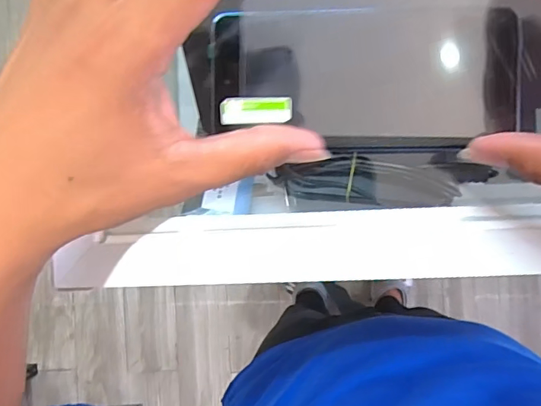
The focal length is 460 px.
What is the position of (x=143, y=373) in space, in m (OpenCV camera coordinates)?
(-0.369, 0.496, 1.338)

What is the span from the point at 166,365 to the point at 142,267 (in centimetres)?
117.5

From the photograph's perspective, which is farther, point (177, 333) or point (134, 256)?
point (177, 333)

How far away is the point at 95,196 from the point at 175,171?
0.03 metres

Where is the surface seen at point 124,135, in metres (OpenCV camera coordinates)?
(-0.053, -0.025, 0.168)

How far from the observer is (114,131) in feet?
0.54

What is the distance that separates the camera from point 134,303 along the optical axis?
134.0cm

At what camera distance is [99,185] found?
173mm

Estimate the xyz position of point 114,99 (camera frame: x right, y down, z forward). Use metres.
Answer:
(-0.055, -0.036, 0.161)

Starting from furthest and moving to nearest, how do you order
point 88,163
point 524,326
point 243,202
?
point 524,326 → point 243,202 → point 88,163

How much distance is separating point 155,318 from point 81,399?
0.32 meters

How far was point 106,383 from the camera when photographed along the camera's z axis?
1342mm

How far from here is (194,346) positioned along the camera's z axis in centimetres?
133.2

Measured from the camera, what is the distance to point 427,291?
49.63 inches

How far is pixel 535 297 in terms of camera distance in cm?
123.2

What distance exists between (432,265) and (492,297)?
112.7 centimetres

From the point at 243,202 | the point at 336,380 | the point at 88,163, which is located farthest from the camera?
the point at 243,202

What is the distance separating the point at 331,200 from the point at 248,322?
918 mm

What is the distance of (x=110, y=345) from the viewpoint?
134.5 cm

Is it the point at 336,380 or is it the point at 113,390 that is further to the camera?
the point at 113,390

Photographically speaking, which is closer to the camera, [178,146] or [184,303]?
[178,146]

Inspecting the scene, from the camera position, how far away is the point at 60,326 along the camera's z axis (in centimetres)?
135.2

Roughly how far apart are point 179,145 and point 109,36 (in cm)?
4.5
